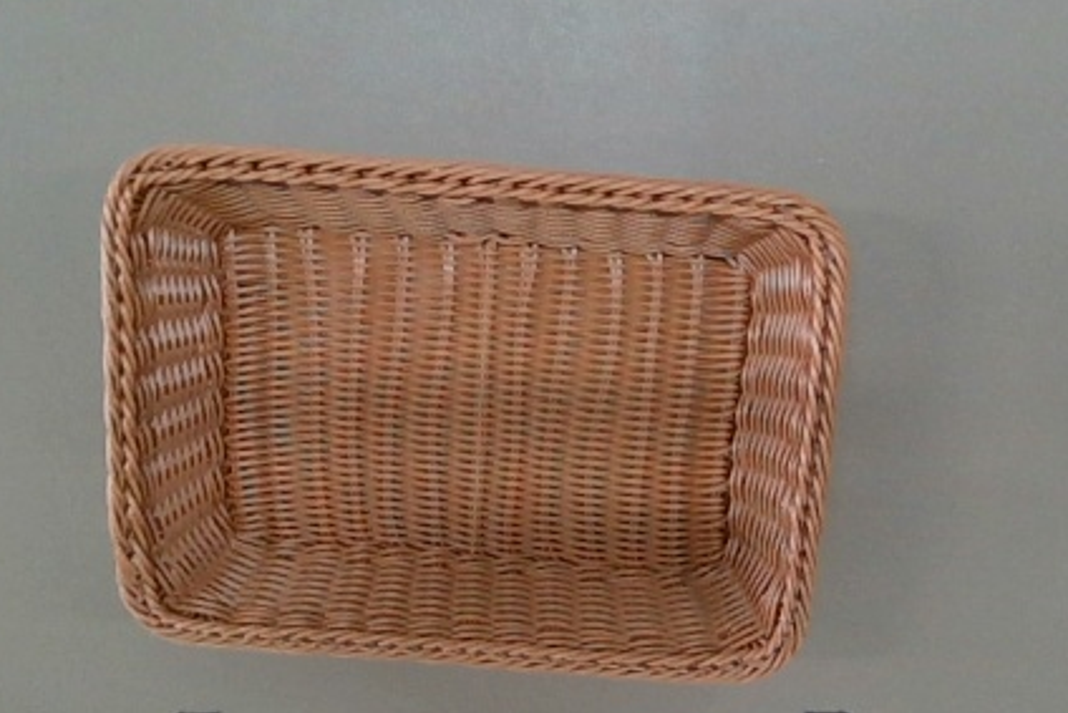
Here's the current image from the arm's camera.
- length of the brown basket: 33.8 cm
- width of the brown basket: 23.9 cm
- camera-to-brown basket distance: 51.6 cm
